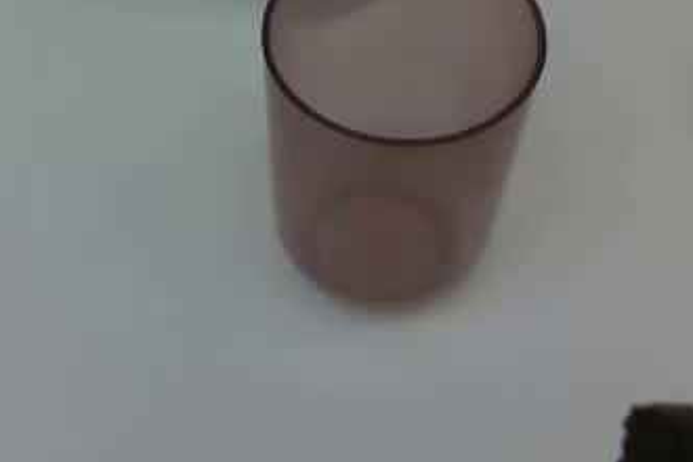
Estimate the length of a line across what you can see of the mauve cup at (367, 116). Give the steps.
True span ≈ 6.7 cm
Edges: (269, 116), (523, 116)
Span in pixels = 523 − 269 = 254 px
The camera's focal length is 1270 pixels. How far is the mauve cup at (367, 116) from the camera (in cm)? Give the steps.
Distance from the camera = focal length × true span ÷ span in pixels = 1270 × 6.7 ÷ 254 = 33.5 cm
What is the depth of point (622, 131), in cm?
42.2
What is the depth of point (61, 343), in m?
0.387
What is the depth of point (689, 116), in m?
0.424
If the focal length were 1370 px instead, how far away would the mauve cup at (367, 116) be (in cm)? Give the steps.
Distance from the camera = focal length × true span ÷ span in pixels = 1370 × 6.7 ÷ 254 = 36.1 cm
